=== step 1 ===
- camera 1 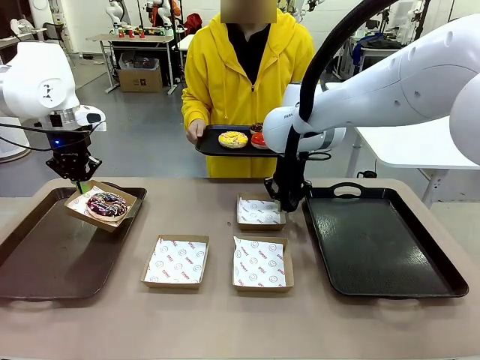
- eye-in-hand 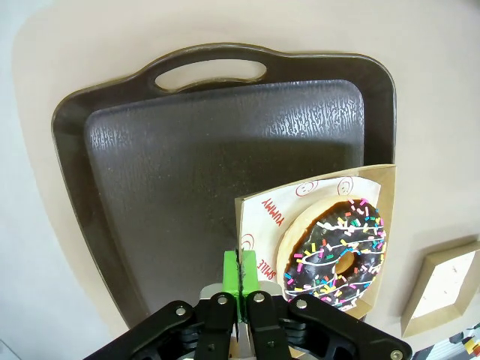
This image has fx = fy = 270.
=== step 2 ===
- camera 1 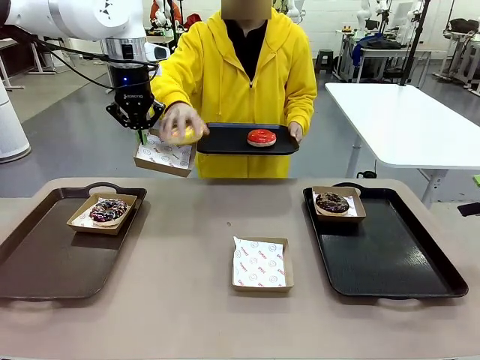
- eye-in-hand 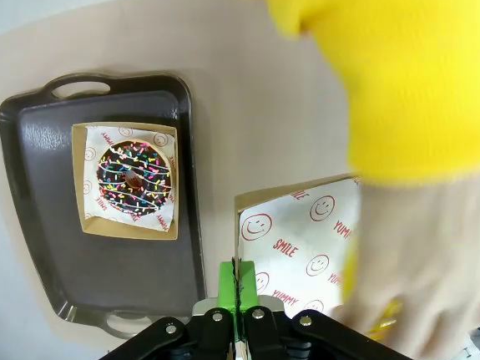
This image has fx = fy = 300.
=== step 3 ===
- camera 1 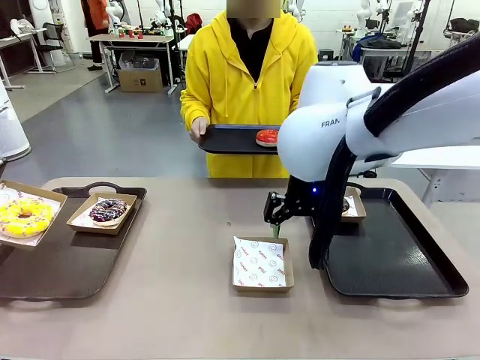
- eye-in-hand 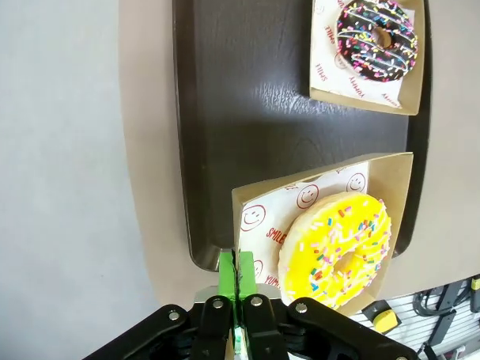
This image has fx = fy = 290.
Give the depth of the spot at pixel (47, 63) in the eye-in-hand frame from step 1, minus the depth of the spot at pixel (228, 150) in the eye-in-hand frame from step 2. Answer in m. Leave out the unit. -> -0.174
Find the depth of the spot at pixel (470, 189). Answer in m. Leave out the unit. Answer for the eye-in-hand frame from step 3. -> 0.337
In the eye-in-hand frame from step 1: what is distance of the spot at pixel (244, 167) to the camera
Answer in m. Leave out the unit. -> 0.232
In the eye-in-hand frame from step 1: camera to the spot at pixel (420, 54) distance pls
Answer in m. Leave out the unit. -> 0.192
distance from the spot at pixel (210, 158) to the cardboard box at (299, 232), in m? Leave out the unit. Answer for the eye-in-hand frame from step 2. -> 0.234
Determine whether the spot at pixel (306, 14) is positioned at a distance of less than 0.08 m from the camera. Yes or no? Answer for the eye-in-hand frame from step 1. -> No
